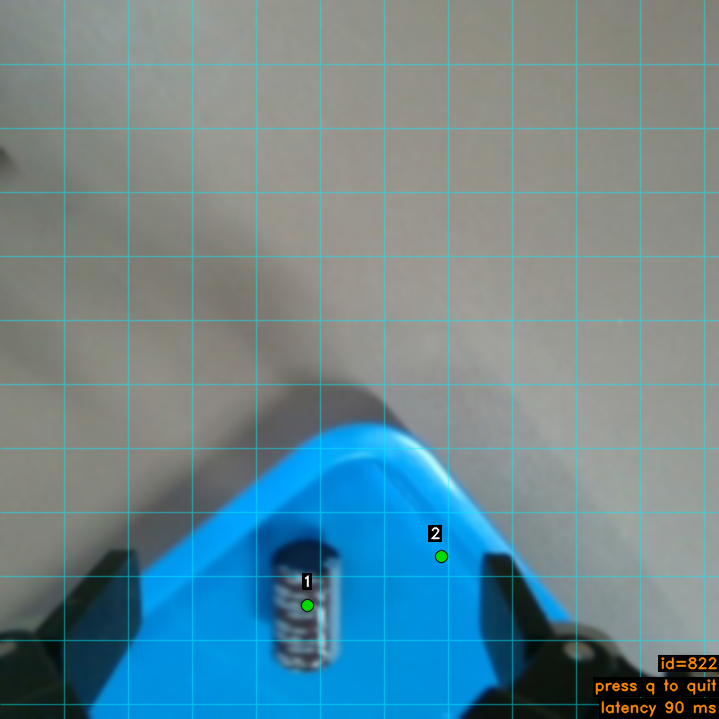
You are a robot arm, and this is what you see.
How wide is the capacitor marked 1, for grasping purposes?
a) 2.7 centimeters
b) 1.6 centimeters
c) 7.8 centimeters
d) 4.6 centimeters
a)
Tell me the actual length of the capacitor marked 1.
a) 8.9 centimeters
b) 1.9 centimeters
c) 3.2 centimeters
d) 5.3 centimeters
d)
